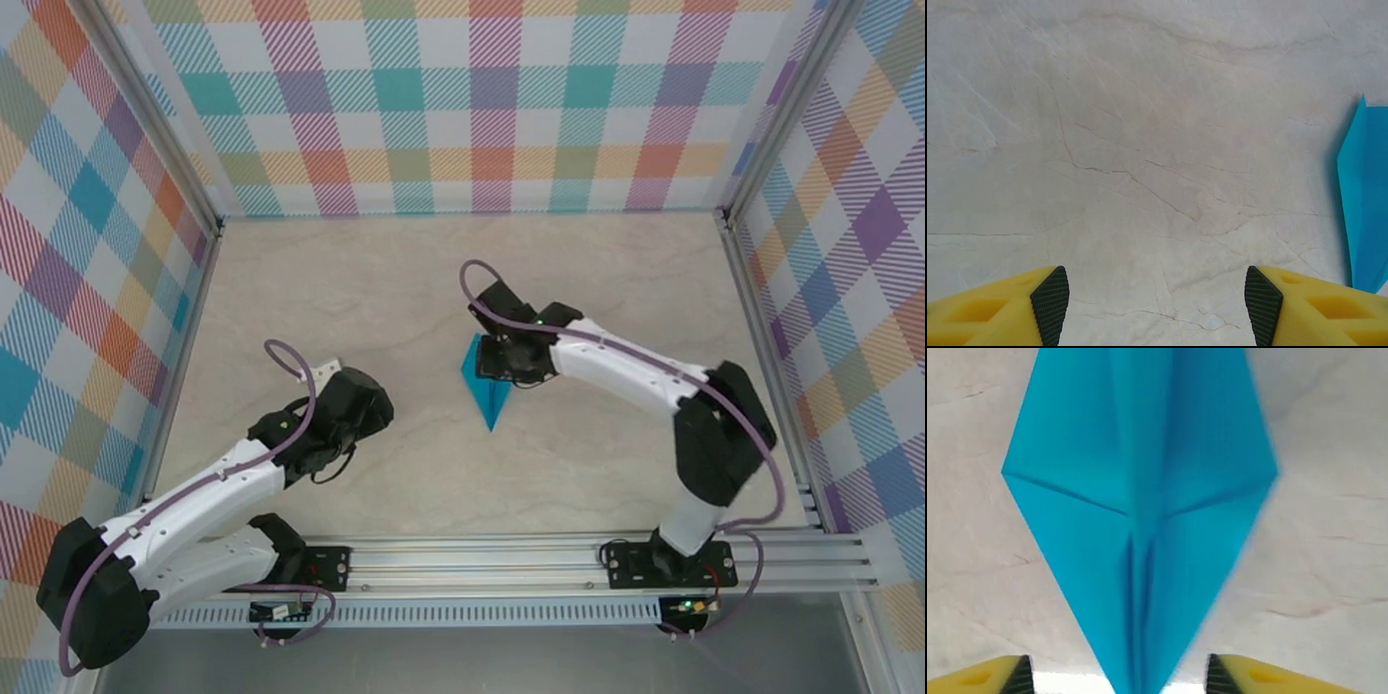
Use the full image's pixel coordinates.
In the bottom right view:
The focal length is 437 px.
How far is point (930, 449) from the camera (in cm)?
20.6
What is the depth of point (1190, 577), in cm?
18.2
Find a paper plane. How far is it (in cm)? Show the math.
Pixel: (1140, 479)
Edge pixels: (1022, 513), (1272, 449)
Size in pixels = √((1272 - 1022)² + (513 - 449)²) = 258 px
Real size ≈ 11.0 cm
Depth = focal length × real size / size in pixels = 437 × 11.0 / 258 = 18.6 cm
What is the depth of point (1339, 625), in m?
0.176
